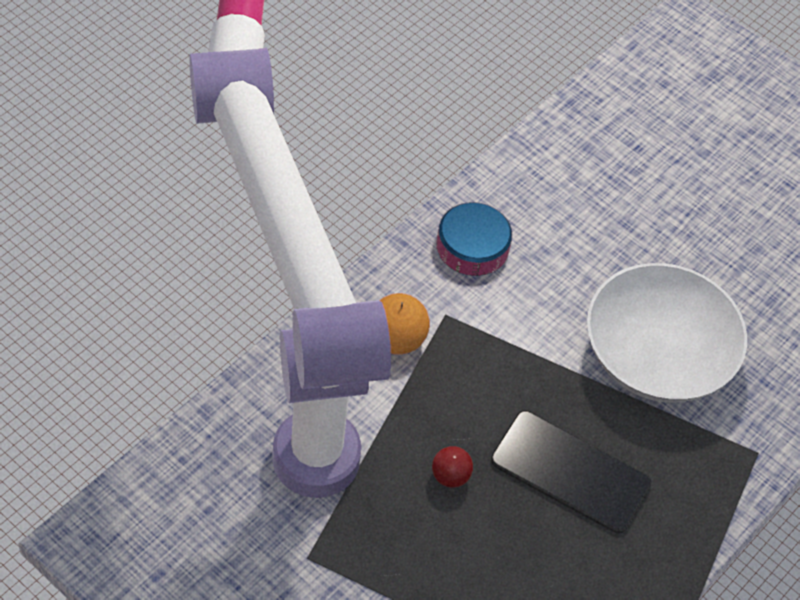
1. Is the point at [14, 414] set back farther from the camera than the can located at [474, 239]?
Yes
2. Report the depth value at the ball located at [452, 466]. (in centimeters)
175 cm
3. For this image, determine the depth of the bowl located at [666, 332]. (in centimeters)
191 cm
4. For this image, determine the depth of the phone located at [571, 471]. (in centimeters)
180 cm
